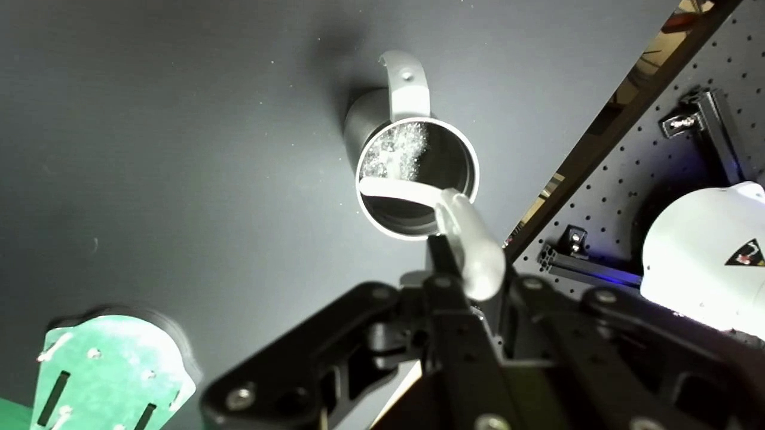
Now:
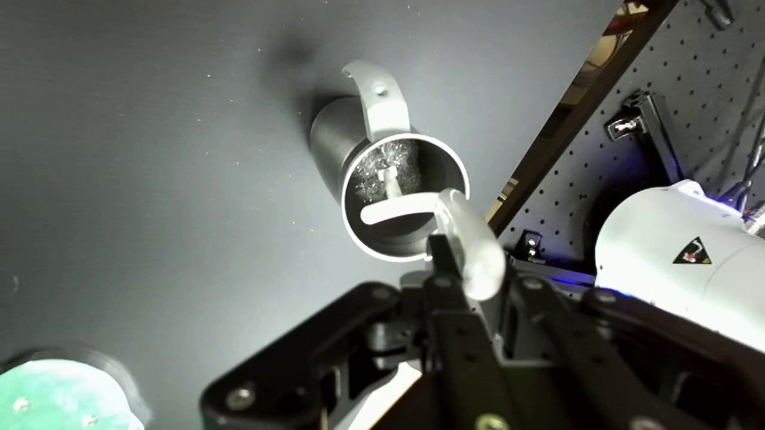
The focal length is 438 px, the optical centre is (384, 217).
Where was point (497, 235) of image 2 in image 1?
[538, 229]
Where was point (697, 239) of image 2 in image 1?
[753, 241]
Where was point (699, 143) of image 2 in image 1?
[763, 144]
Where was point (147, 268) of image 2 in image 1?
[207, 239]
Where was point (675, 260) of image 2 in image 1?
[728, 262]
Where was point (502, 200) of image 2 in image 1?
[545, 197]
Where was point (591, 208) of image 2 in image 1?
[641, 207]
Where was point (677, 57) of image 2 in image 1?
[742, 53]
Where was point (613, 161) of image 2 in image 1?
[667, 159]
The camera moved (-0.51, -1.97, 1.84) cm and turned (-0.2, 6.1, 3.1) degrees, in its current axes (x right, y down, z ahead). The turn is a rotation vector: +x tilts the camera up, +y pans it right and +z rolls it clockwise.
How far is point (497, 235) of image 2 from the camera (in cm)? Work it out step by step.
Same point in image 1: (538, 229)
Lens distortion: small
Without the rotation = (538, 229) rotated by (0.2, -6.1, -3.1) degrees = (488, 220)
Disparity in y = 220 - 235 = -15 px
Pixels from centre = 220 - 217 = 3 px
Depth = (focal length * move down - pixels from centre * move ahead) / disparity = (438 * (-1.97) - 3 * 1.84) / (-15) = (-862.86 - 5.52) / (-15) = -868.38 / (-15) = 57.9 cm
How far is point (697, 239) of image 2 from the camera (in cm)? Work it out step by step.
Same point in image 1: (753, 241)
Lens distortion: small
Without the rotation = (753, 241) rotated by (0.2, -6.1, -3.1) degrees = (680, 220)
Disparity in y = 220 - 239 = -19 px
Pixels from centre = 220 - 217 = 3 px
Depth = (focal length * move down - pixels from centre * move ahead) / disparity = (438 * (-1.97) - 3 * 1.84) / (-19) = (-862.86 - 5.52) / (-19) = -868.38 / (-19) = 45.7 cm
